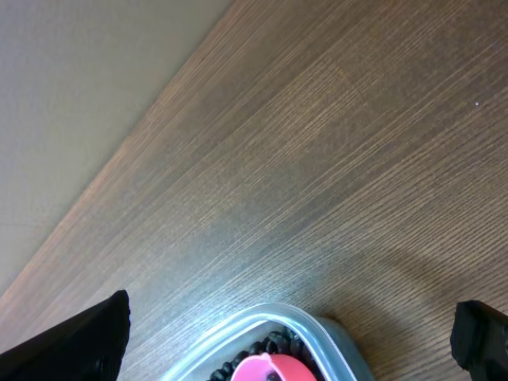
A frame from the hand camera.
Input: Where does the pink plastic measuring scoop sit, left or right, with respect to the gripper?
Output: left
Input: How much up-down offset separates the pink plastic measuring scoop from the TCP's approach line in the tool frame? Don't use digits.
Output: twelve centimetres down
